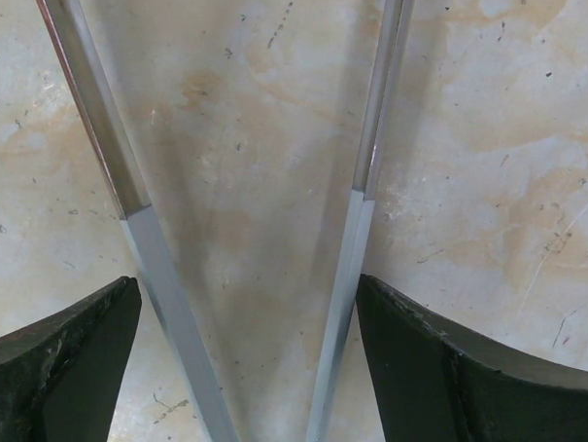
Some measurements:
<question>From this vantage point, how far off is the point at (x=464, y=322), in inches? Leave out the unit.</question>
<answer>6.2</answer>
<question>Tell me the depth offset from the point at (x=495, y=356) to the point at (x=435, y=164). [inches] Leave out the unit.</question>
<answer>2.4</answer>
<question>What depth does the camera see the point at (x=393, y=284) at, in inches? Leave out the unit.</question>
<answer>6.1</answer>
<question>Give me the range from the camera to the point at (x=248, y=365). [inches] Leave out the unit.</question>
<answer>6.2</answer>
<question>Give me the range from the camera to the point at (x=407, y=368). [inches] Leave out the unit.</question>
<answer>4.1</answer>
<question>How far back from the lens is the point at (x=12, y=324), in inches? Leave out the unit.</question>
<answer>6.0</answer>
